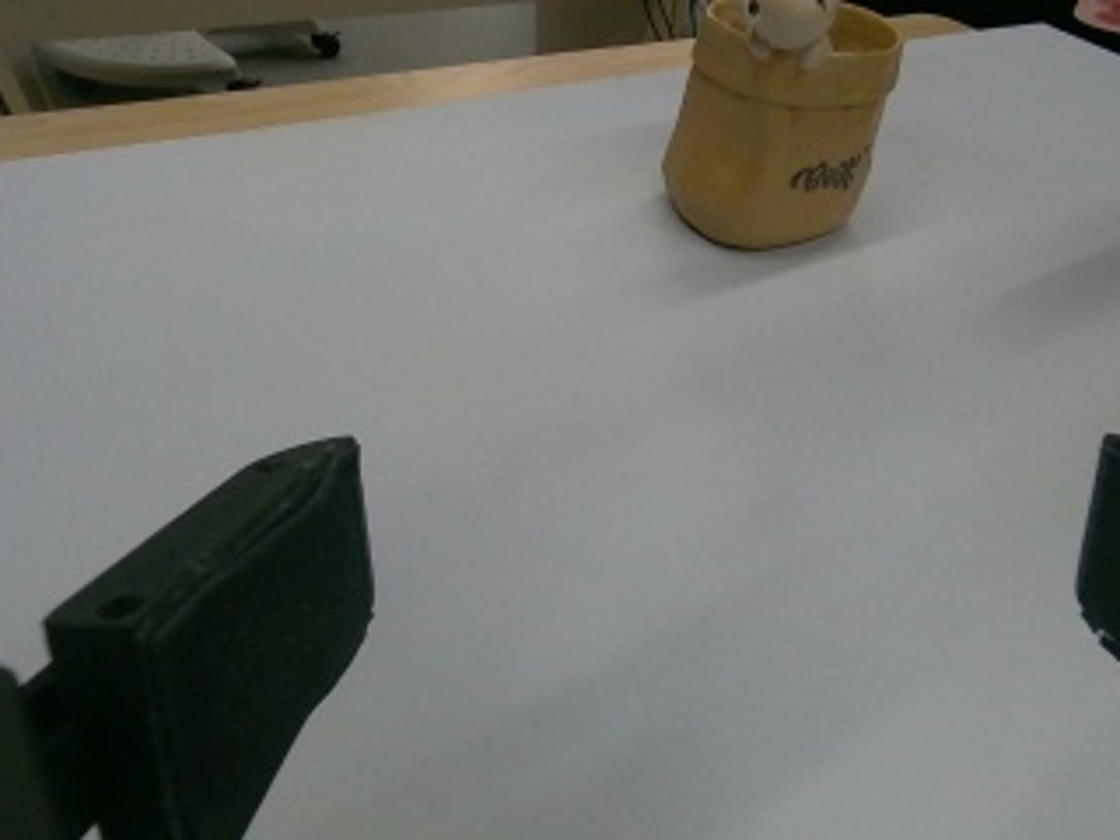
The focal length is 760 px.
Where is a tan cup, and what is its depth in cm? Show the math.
Location: (785, 141)
Edges: (683, 98), (873, 148)
Size in the image = sqrt((873 - 683)^2 + (148 - 98)^2) = 196 px
Actual size ≈ 7.6 cm
Depth = focal length * actual size / size in the image = 760 * 7.6 / 196 = 29.5 cm
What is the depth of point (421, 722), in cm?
15.9
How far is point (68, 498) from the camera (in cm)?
18.9
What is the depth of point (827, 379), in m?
0.256
